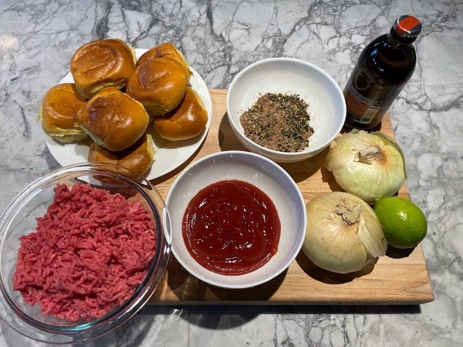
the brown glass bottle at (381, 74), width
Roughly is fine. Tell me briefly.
Somewhere near 6 cm.
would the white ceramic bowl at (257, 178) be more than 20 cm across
no
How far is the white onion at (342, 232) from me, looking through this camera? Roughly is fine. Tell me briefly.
50 cm from the camera.
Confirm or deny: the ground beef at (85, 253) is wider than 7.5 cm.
yes
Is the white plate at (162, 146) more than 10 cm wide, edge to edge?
yes
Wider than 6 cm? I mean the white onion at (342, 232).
yes
